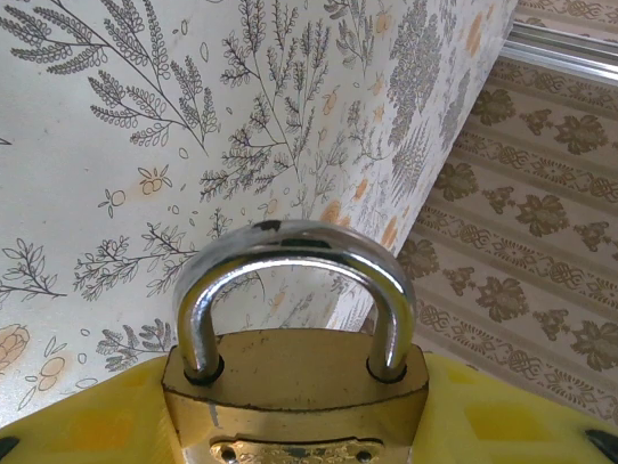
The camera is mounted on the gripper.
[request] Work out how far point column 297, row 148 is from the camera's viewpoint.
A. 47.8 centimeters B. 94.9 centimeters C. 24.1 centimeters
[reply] C.
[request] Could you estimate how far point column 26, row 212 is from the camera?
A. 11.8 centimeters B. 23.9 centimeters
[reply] A.
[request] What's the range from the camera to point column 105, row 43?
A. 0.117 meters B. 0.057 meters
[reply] A.
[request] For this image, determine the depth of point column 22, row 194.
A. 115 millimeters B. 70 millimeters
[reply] A.
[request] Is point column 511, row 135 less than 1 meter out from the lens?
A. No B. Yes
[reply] B.
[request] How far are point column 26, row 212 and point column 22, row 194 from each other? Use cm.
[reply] 0.6 centimeters.
